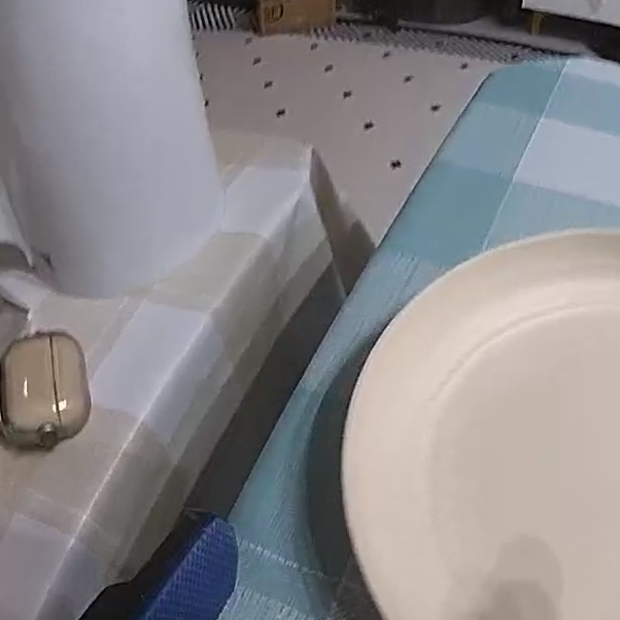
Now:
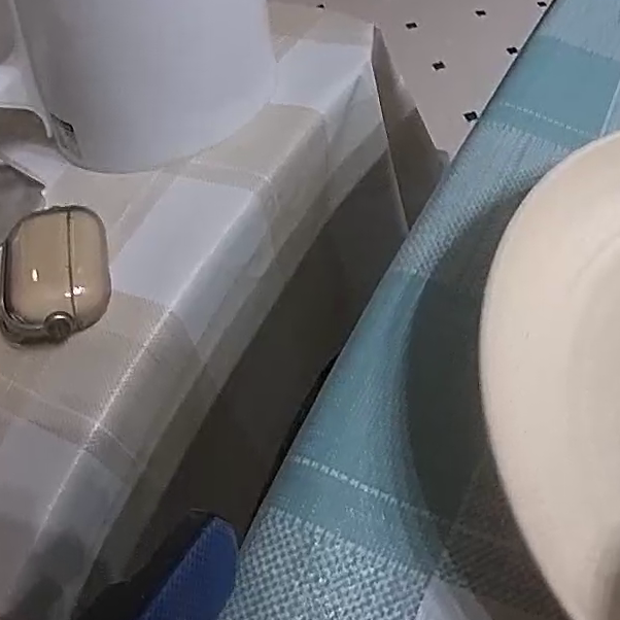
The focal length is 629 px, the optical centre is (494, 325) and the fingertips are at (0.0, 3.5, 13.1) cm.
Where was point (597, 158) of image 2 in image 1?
[460, 280]
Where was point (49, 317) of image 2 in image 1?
[40, 428]
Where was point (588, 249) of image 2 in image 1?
[452, 361]
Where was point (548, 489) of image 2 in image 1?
[403, 568]
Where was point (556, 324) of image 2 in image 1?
[420, 426]
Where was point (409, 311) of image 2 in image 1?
[310, 420]
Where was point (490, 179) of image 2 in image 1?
[381, 304]
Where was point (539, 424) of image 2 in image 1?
[396, 514]
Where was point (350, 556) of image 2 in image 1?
[263, 606]
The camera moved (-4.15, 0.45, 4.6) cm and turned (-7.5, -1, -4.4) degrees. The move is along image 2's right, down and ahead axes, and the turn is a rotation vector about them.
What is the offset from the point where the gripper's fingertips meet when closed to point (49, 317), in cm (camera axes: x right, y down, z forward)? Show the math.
Same point in image 1: (40, 428)
Lens distortion: too large to triangulate
Estimated depth ≈ 25.4 cm
Right of the camera ≈ -22.0 cm
Down from the camera ≈ -0.4 cm
Offset = (right, down, depth) - fingertips = (-22.0, -0.4, 25.4) - (0.0, 3.5, 13.1) = (-22.0, -3.9, 12.3) cm
Would closing now pinch that exact spot? no
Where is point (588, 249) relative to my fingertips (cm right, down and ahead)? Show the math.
Same point in image 1: (452, 361)
Lens distortion: small
With the camera's turn undone = (452, 361) rotated by (7.5, 1, 4.4) degrees = (463, 276)
Shift in x = 463 - 588 = -125 px
Pixels from centre = 463 - 494 = -31 px
Depth = (focal length * move right - pixels from centre * move ahead) / shift = (629 * (-4.15) - (-31) * 4.6) / (-125) = (-2610.35 - (-142.6)) / (-125) = -2467.75 / (-125) = 19.7 cm
Right of the camera = (x - centre x) * depth / focal length = (588 - 494) * 19.7 / 629 = 2.9 cm
Down from the camera = (y - centre y) * depth / focal length = (249 - 325) * 19.7 / 629 = -2.4 cm
Offset = (right, down, depth) - fingertips = (2.9, -2.4, 19.7) - (0.0, 3.5, 13.1) = (2.9, -5.9, 6.6) cm
Would closing now pinch that exact spot? no
